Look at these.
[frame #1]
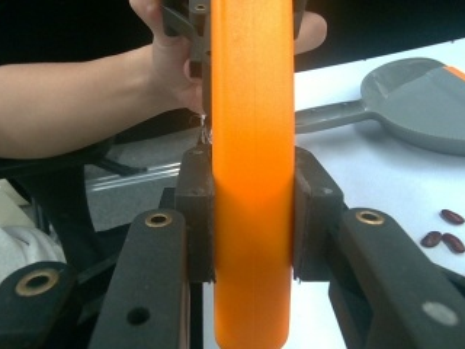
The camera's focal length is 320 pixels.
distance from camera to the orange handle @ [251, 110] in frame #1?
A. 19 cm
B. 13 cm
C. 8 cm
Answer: C. 8 cm
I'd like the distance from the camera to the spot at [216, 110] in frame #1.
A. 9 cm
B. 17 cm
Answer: A. 9 cm
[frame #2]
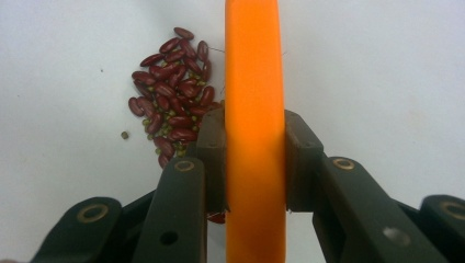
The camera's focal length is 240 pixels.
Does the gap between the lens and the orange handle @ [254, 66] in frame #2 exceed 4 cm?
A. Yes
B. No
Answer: A. Yes
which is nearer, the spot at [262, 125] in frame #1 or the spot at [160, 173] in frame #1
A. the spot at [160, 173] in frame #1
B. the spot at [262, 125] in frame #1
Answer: B. the spot at [262, 125] in frame #1
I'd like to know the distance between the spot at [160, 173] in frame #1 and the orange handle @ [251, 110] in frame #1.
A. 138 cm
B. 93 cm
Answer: A. 138 cm
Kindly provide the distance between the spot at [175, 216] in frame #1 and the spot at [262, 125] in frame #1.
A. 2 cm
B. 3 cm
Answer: B. 3 cm
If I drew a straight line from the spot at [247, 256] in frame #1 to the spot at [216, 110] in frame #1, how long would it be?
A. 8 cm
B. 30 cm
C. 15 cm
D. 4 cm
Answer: D. 4 cm
